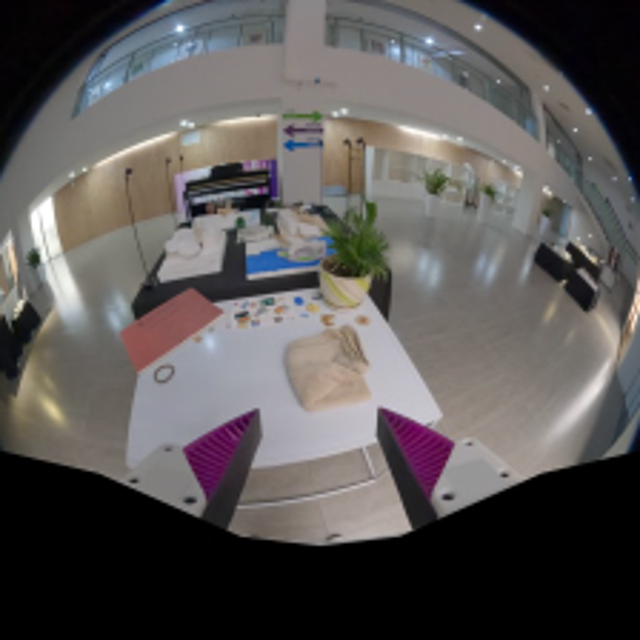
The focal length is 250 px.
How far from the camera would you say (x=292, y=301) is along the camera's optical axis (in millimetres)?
896

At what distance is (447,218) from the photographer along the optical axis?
4.835 meters

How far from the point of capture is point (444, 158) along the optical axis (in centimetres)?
524.2

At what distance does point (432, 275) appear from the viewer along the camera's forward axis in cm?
277.7

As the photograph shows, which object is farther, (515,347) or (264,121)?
(264,121)

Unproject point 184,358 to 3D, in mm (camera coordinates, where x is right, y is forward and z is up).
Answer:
(-410, 668, -119)

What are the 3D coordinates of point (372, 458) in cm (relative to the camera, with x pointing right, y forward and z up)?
(29.0, 120.6, -77.0)

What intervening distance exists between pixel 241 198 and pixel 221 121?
2.474 metres

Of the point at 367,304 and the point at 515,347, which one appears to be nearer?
the point at 367,304

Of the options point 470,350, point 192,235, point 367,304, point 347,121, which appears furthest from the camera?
point 347,121

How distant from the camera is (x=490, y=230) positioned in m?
4.804

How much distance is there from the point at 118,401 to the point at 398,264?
319.0 centimetres

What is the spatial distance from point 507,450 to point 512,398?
478mm

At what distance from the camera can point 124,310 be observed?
2.041m

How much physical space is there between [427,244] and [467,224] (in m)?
2.412

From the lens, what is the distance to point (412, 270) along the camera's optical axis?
2837 mm

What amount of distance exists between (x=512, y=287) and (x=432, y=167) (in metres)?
4.349

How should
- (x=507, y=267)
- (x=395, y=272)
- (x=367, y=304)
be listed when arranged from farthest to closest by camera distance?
(x=507, y=267) > (x=395, y=272) > (x=367, y=304)

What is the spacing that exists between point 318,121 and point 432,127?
269.3cm

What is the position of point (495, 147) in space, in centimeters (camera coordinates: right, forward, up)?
(381.7, 329.3, 374.0)

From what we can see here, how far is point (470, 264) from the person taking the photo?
10.280 ft

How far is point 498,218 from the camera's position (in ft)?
19.925
